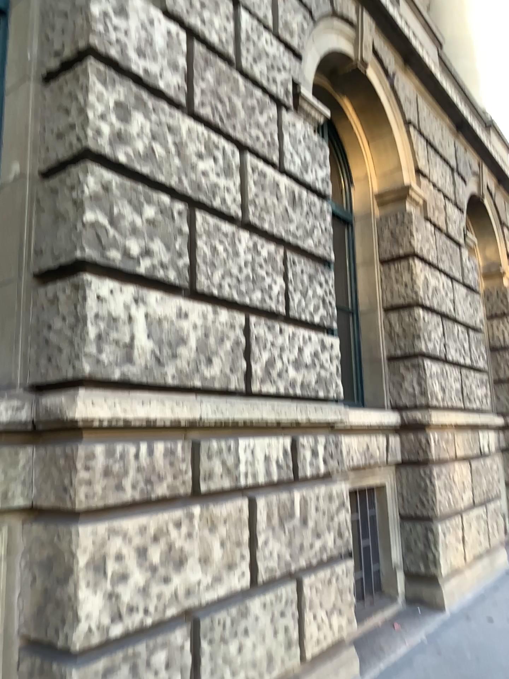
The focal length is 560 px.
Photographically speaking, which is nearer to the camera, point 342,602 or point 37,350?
point 37,350

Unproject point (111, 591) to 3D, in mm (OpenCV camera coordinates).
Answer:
(-570, 1039, 2256)

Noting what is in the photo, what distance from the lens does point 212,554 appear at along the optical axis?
109 inches

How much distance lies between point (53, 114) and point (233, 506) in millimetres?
2141

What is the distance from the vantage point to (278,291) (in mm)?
3588

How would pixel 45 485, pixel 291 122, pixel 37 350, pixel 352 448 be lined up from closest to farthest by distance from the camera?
pixel 45 485 < pixel 37 350 < pixel 291 122 < pixel 352 448

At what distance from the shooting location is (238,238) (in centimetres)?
330

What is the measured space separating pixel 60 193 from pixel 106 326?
650 mm

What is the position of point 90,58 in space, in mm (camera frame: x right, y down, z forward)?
(-752, -1261, 2592)

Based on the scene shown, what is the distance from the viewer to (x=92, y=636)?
2.18 m

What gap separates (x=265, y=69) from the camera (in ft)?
12.6

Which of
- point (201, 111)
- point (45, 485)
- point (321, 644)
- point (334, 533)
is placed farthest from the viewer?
point (334, 533)

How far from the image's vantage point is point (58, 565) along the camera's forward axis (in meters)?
2.24

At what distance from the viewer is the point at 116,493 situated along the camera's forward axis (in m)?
2.34

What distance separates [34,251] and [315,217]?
2211 millimetres

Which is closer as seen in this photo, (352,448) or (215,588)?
(215,588)

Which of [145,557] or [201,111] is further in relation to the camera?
[201,111]

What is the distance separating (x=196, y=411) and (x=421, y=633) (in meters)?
3.02

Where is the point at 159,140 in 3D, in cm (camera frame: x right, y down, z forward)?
(-48, -97, 285)

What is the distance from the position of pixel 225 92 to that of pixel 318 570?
3.00 meters

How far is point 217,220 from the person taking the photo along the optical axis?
10.3ft

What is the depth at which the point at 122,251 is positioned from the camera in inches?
100

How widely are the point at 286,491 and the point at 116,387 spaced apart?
1420 mm
